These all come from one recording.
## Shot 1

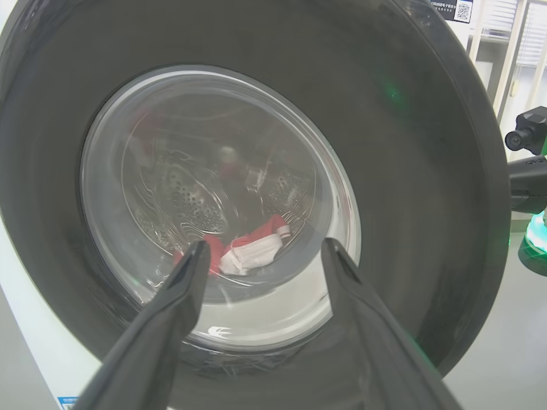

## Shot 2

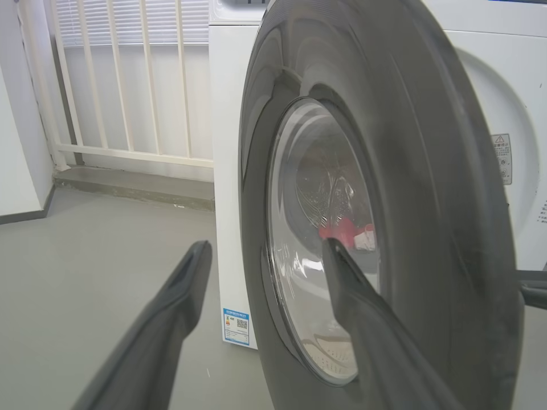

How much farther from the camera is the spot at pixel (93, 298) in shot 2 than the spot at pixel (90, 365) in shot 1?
45.3 cm
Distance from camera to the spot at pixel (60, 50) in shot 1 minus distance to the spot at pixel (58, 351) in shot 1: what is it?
about -14.5 cm
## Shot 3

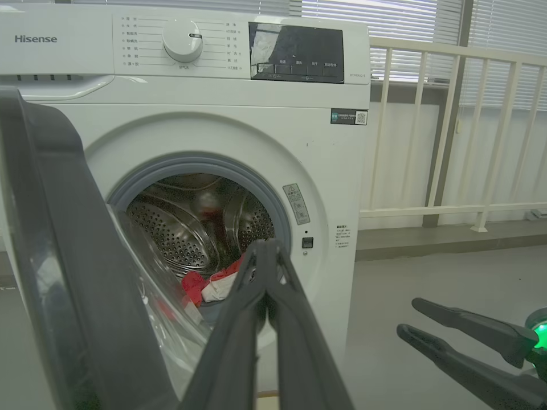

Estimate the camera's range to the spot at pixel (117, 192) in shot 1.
about 35.7 cm
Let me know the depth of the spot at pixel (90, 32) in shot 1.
about 24.4 cm
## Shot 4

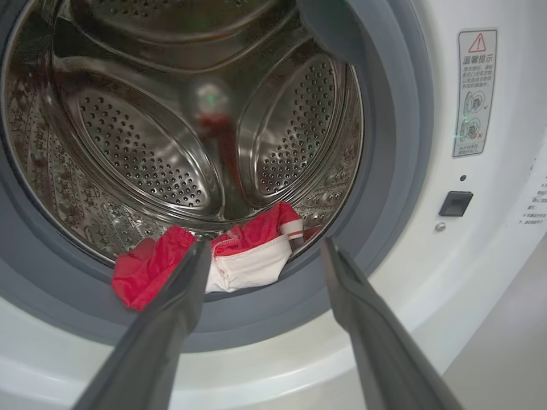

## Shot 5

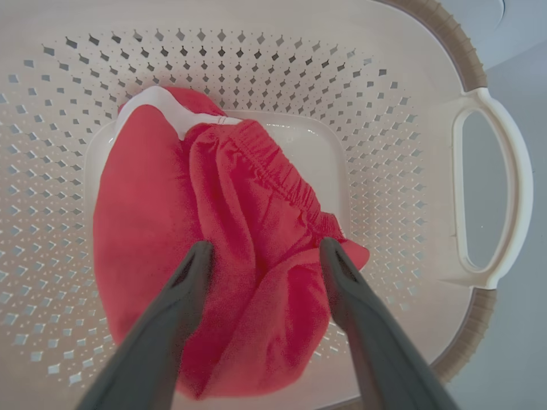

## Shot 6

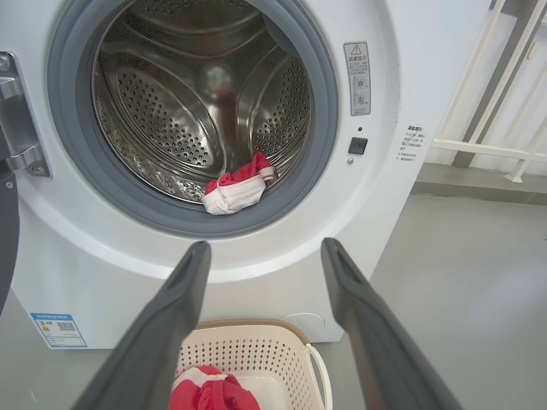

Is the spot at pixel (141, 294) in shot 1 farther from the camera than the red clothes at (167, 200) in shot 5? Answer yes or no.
yes
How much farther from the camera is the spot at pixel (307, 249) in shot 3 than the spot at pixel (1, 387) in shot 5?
38.8 cm
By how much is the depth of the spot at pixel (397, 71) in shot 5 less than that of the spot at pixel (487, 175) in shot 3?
138.5 cm
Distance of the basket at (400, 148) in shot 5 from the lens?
about 17.2 cm
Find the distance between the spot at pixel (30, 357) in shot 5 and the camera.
about 16.7 cm
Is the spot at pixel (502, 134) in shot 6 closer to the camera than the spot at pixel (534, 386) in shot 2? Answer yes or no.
no
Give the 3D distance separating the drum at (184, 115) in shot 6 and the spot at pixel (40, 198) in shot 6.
about 38.7 cm
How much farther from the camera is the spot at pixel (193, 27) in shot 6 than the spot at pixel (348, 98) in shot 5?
34.8 cm
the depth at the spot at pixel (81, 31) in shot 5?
about 15.0 cm
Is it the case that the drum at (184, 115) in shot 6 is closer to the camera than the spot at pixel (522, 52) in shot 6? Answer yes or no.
yes
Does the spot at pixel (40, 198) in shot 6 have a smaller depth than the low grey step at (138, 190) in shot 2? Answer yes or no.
yes
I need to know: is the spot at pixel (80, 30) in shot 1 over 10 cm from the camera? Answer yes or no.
yes
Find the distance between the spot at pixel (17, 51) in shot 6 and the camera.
about 25.4 cm
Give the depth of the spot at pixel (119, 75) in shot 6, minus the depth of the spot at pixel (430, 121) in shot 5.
41.9 cm
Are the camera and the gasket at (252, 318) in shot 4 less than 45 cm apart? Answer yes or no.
yes
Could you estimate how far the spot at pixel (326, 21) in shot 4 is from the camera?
about 17.2 cm
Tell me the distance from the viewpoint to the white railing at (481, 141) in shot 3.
about 146.1 cm
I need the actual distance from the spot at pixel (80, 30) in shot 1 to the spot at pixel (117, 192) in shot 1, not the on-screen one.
about 18.7 cm
